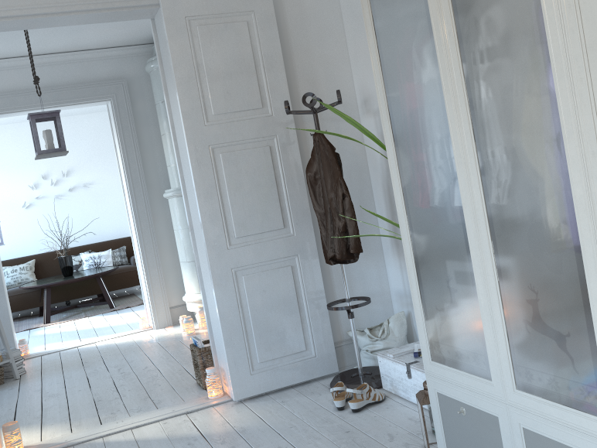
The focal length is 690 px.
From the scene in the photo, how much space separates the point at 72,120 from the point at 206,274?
7.19 m

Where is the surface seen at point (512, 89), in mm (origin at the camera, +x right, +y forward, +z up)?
(1271, 4109, 801)

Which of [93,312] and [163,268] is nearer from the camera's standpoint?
[163,268]

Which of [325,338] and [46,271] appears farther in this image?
[46,271]

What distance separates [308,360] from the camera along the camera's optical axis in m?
4.10

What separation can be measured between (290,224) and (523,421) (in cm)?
218

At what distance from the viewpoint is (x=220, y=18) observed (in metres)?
3.93

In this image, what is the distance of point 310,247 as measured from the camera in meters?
4.11

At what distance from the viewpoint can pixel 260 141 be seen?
4.01 m

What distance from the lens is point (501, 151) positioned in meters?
4.14

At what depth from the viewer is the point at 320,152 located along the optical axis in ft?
12.4

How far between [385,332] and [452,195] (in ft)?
3.65

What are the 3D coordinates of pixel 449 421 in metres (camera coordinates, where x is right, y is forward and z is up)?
(0.55, 2.52, -0.72)

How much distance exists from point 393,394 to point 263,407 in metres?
0.72

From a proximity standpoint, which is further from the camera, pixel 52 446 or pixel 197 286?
pixel 197 286

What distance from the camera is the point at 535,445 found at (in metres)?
2.08

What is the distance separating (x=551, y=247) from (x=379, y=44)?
8.24 feet

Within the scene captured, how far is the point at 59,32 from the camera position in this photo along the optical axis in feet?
18.9

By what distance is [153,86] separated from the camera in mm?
6566

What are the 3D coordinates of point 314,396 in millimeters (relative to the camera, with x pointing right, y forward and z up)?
(88, 3845, -962)

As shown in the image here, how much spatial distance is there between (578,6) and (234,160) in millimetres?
2557

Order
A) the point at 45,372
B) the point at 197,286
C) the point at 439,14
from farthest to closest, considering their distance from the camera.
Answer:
the point at 197,286, the point at 45,372, the point at 439,14

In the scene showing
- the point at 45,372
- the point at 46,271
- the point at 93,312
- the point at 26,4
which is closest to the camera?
the point at 26,4
